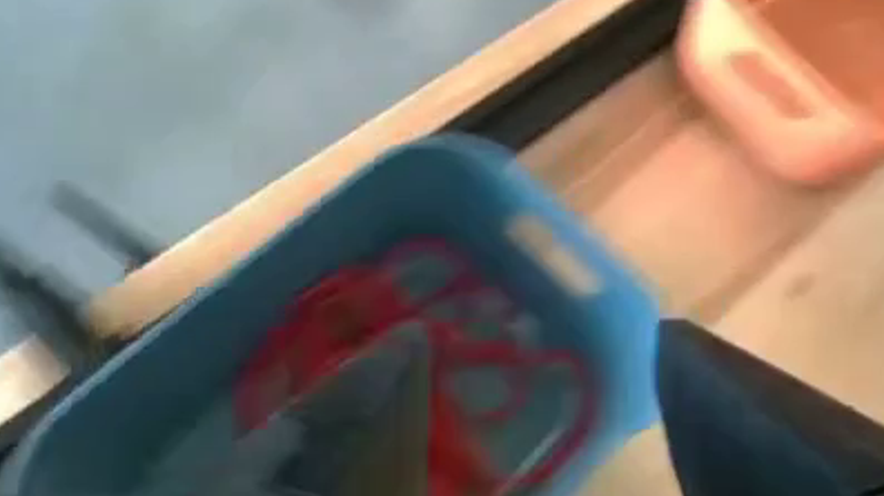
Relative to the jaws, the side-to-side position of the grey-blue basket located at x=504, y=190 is 0.005 metres left.
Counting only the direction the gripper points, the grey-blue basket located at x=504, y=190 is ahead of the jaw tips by 0.106 metres.
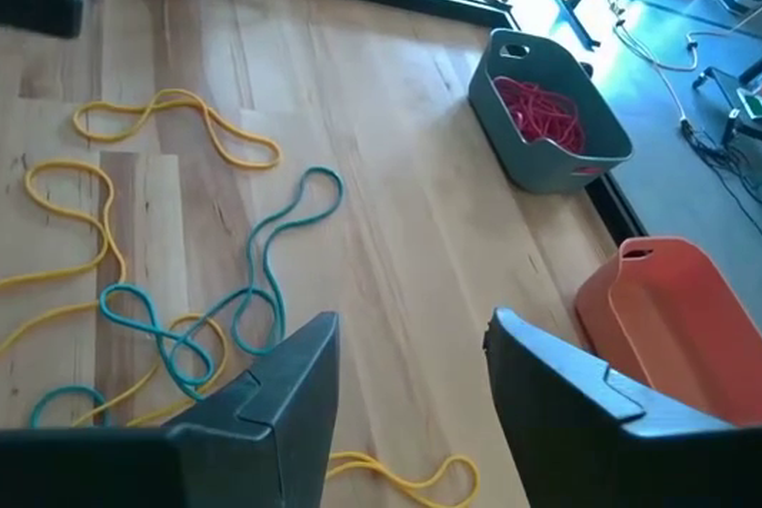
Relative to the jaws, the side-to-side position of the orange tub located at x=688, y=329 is 0.235 metres right.
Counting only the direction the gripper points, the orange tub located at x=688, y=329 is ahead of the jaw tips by 0.222 metres.
